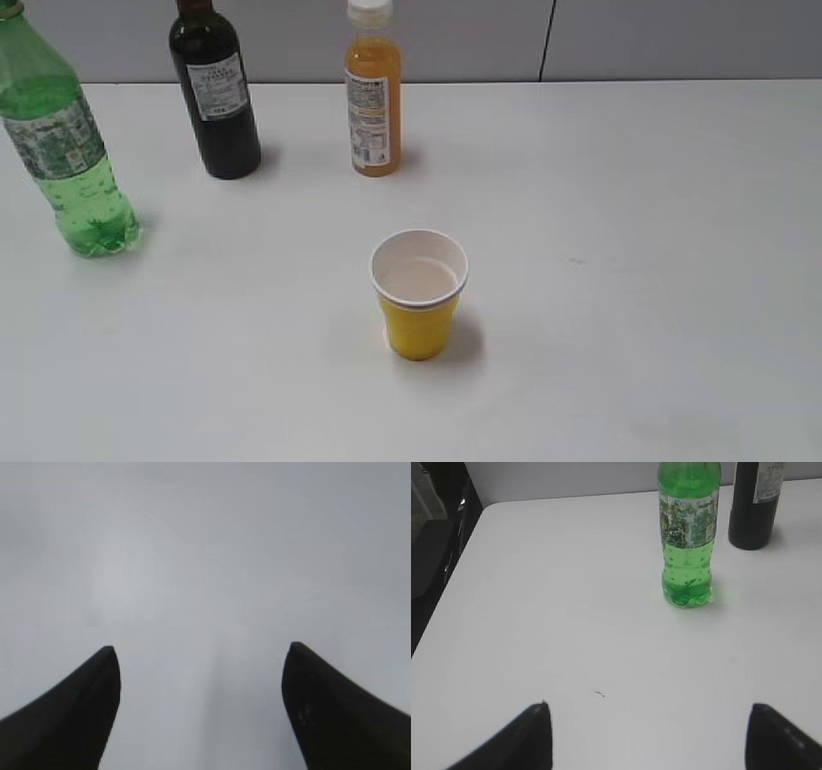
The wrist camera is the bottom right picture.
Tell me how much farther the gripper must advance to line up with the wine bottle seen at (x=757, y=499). 41.5 centimetres
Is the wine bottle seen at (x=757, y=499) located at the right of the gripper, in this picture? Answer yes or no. Yes
